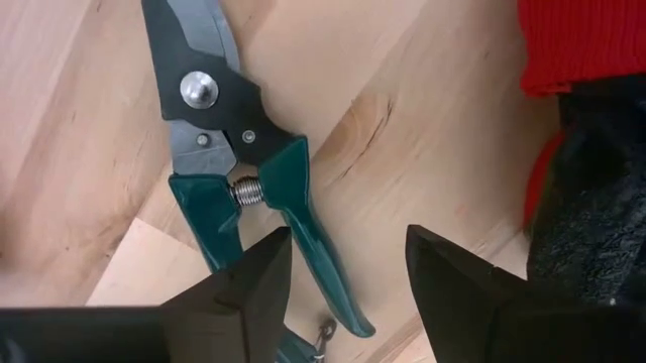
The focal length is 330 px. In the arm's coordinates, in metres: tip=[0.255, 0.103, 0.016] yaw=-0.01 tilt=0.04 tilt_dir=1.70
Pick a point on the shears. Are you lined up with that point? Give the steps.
Shears: pixel (237, 192)
Going straight down, the gripper lands at: (346, 208)
Error right in the picture ≈ -0.040 m
Error up in the picture ≈ 0.013 m
Picture right, in the arm's axes = (cos(yaw), sin(yaw)) = (cos(-0.01), sin(-0.01)) = (1.000, -0.010)
Picture up, in the arm's axes = (-sin(yaw), cos(yaw)) = (0.010, 1.000)
Move = error right × picture right + error up × picture up = -0.040 × (1.000, -0.010) + 0.013 × (0.010, 1.000) = (-0.040, 0.013) m
New position = tip + move = (0.255, 0.103) + (-0.040, 0.013) = (0.215, 0.116) m
Distance to move = √((-0.040)² + 0.013²) = 0.042 m
Lined up (within 0.02 m)? 0.042 ≥ 0.02, so no
